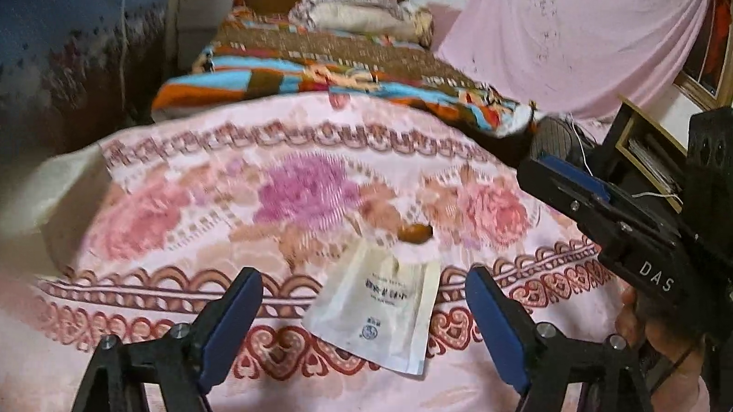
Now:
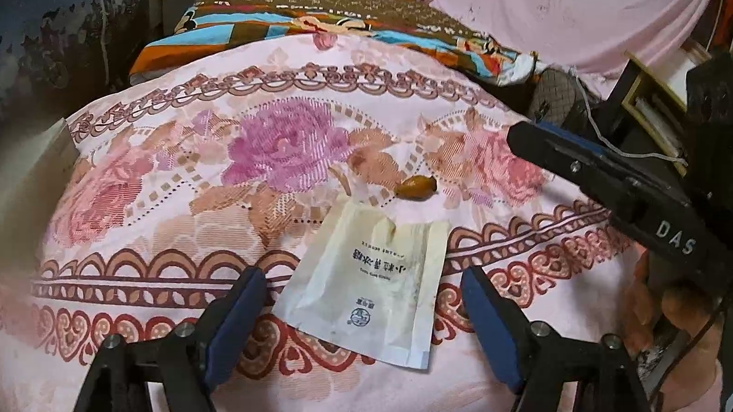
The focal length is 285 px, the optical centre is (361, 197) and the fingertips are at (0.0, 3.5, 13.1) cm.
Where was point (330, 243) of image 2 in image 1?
[347, 273]
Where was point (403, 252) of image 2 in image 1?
[406, 283]
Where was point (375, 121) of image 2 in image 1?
[381, 176]
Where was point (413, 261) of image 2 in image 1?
[413, 291]
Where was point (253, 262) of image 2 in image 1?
[281, 282]
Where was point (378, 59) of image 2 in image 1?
[385, 119]
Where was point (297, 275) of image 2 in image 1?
[321, 297]
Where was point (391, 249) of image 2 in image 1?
[396, 280]
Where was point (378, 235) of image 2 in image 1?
[385, 269]
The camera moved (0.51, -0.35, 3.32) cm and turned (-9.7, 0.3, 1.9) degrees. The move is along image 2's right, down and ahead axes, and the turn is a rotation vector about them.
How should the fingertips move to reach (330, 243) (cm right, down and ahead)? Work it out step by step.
In image 1: (347, 273)
Lens distortion: too large to triangulate
Depth by eye: about 11.8 cm
Right of the camera = (x - centre x) * depth / focal length = (330 - 361) * 11.8 / 285 = -1.3 cm
Down from the camera = (y - centre y) * depth / focal length = (243 - 197) * 11.8 / 285 = 1.9 cm
From the fingertips = (right, down, depth) - fingertips = (-1.3, 1.9, 11.8) - (0.0, 3.5, 13.1) = (-1.3, -1.6, -1.3) cm
Is that point where the fingertips would close? maybe
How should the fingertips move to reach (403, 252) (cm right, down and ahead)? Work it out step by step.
In image 1: (406, 283)
Lens distortion: too large to triangulate
Depth by eye: about 12.3 cm
Right of the camera = (x - centre x) * depth / focal length = (403 - 361) * 12.3 / 285 = 1.8 cm
Down from the camera = (y - centre y) * depth / focal length = (252 - 197) * 12.3 / 285 = 2.4 cm
From the fingertips = (right, down, depth) - fingertips = (1.8, 2.4, 12.3) - (0.0, 3.5, 13.1) = (1.8, -1.1, -0.8) cm
Is that point where the fingertips would close? maybe
